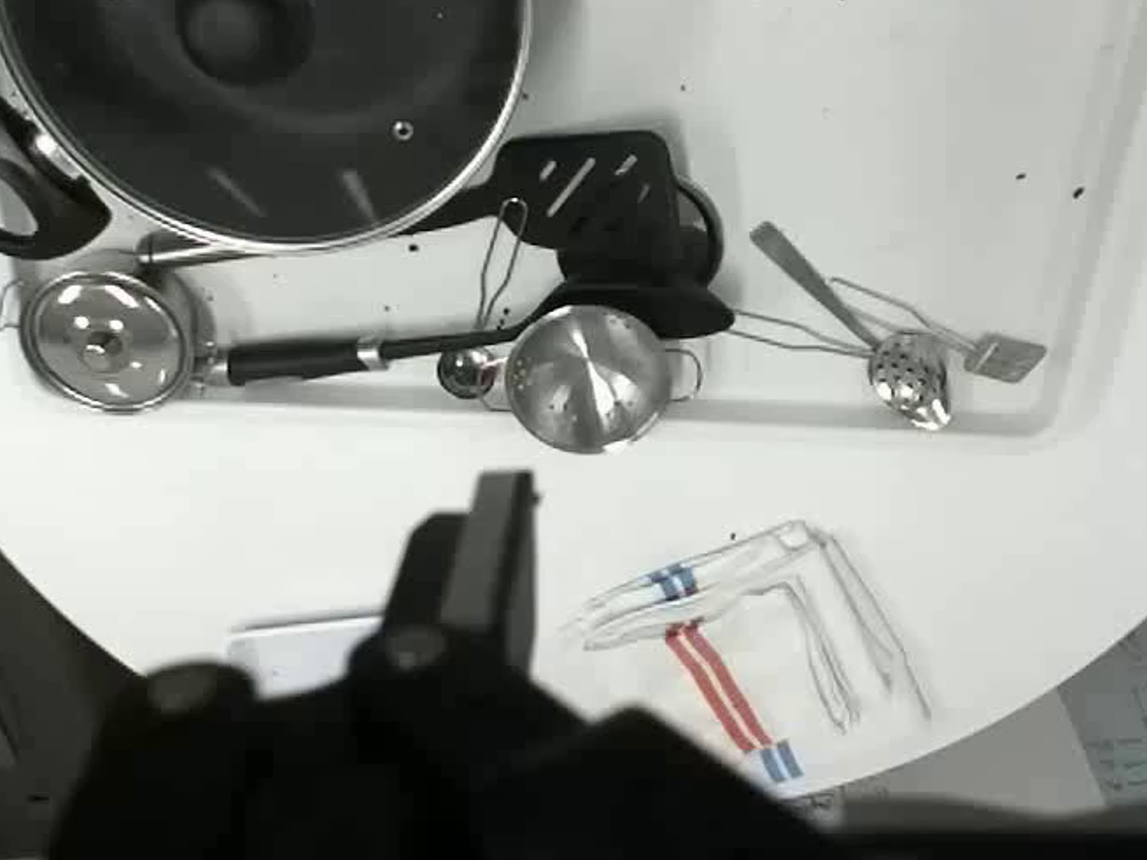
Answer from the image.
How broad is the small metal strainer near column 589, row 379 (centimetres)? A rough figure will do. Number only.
10
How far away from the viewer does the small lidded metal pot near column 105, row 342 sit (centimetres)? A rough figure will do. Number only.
75
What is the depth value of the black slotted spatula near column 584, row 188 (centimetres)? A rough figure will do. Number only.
70
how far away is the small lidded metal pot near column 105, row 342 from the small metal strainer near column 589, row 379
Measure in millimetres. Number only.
283
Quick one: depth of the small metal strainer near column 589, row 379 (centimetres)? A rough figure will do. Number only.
73
